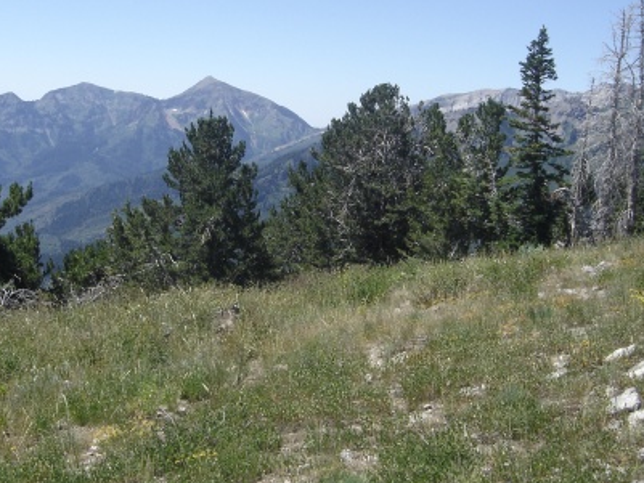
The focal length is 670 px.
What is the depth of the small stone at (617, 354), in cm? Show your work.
Edges: (603, 360), (635, 348)
True span ≈ 30.2 cm
Apparent span = √((635 - 603)² + (360 - 348)²) = 34 px
Depth = focal length × true span / apparent span = 670 × 30.2 / 34 = 595.1 cm
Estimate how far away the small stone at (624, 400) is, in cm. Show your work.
Edges: (609, 400), (641, 400)
True span ≈ 23.9 cm
Apparent span = 641 - 609 = 32 px
Depth = focal length × true span / apparent span = 670 × 23.9 / 32 = 500.4 cm
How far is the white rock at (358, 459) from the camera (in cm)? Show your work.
Edges: (339, 457), (377, 463)
True span ≈ 27.3 cm
Apparent span = √((377 - 339)² + (463 - 457)²) = 38 px
Depth = focal length × true span / apparent span = 670 × 27.3 / 38 = 481.3 cm
